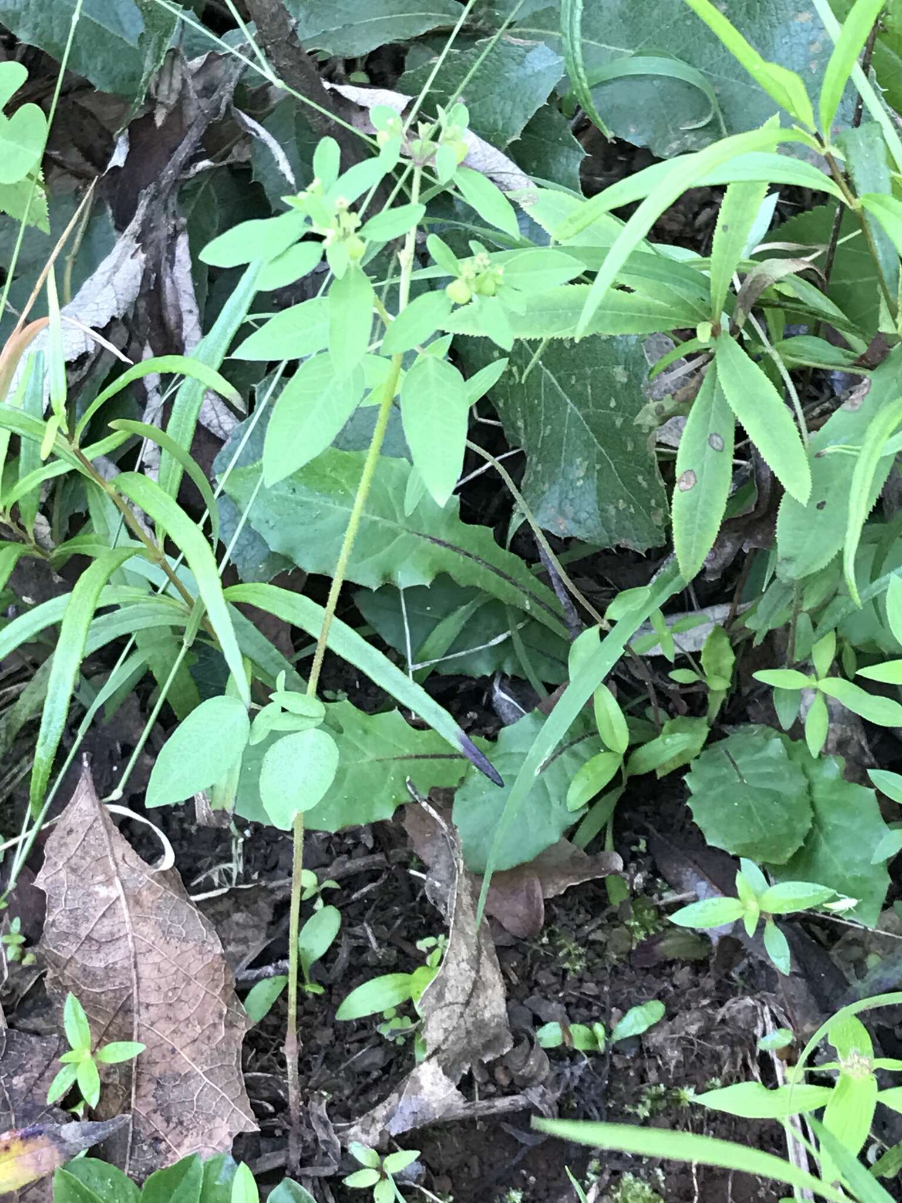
What distance is the small sprout located at [86, 1058] from the camera at? Give it in cm. Round it.
around 34 cm
delta depth the surface at [605, 564] vs the brown fallen leaf with veins located at [143, 988]? Give it in cm. Round it.
around 7 cm
What's the range from the camera to the green seedling located at [759, 907]? Give it in cm. Round it.
around 31 cm
Compute the norm of the vector from the brown fallen leaf with veins located at [143, 988] to the narrow willow-like leaf located at [578, 703]. Give it in cm. Round it.
around 16 cm
If I drew a straight line from the small sprout located at [86, 1058] to the surface at [667, 946], how long would it be? Give it in cm. Round it.
around 18 cm
Which is closer: the narrow willow-like leaf located at [578, 703], the surface at [448, 668]?
the narrow willow-like leaf located at [578, 703]
Distance, the surface at [448, 668] to the green seedling located at [759, 907]? Give it in cm. Round it.
around 14 cm
